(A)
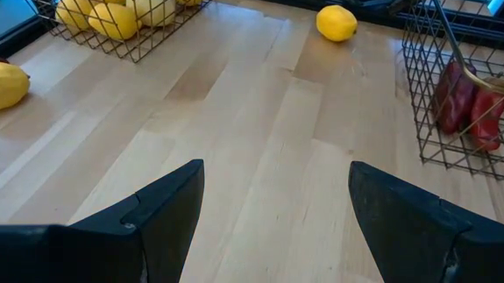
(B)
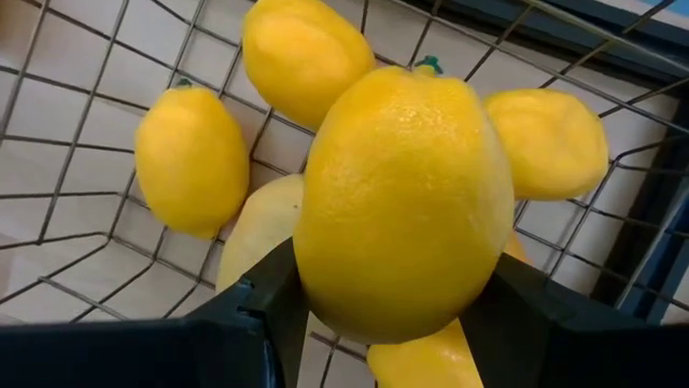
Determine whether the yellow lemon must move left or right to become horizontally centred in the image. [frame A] left
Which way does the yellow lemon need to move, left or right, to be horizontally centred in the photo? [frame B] right
